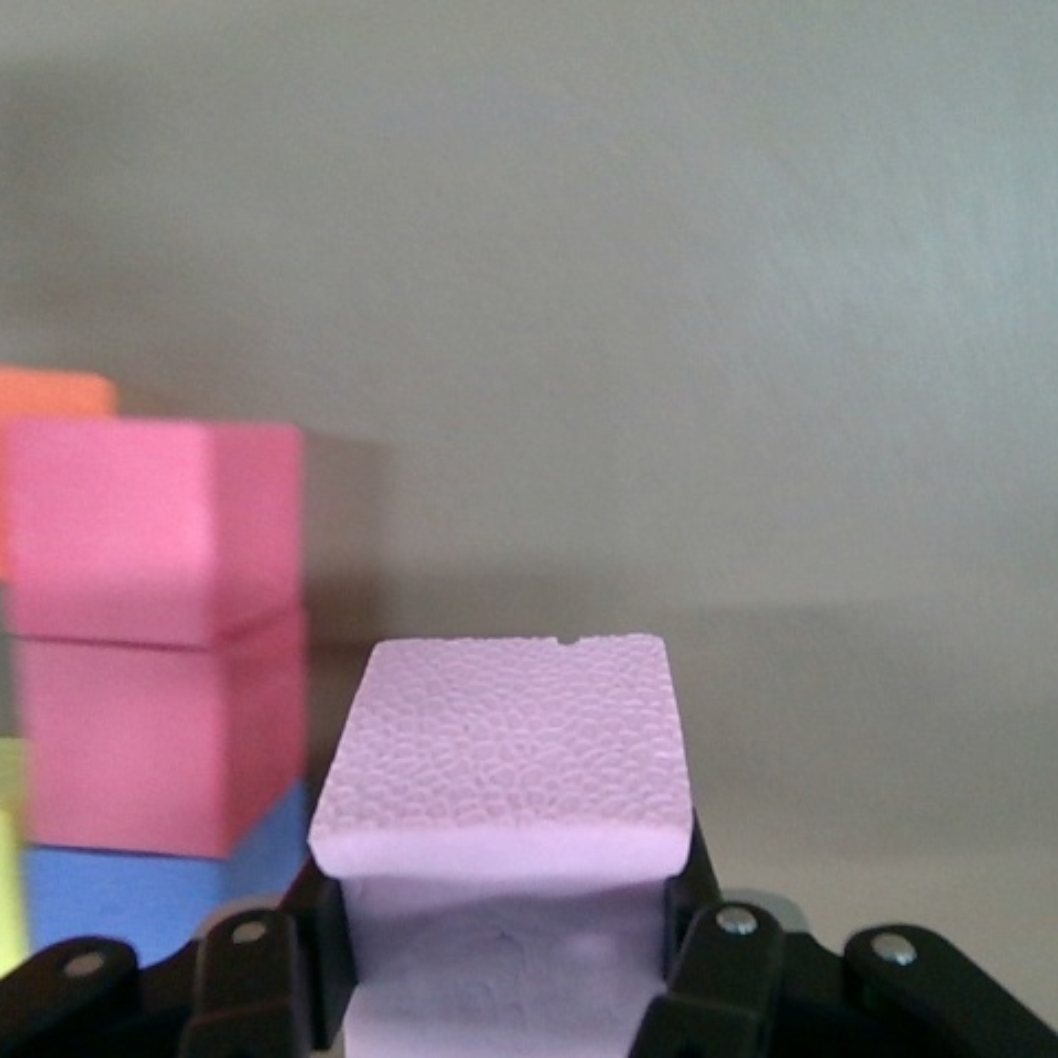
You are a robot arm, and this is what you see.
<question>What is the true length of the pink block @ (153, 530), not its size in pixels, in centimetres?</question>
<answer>8.3 centimeters</answer>
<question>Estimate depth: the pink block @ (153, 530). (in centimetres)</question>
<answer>22.3 centimeters</answer>
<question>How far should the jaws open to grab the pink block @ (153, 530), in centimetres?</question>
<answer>5.8 centimeters</answer>
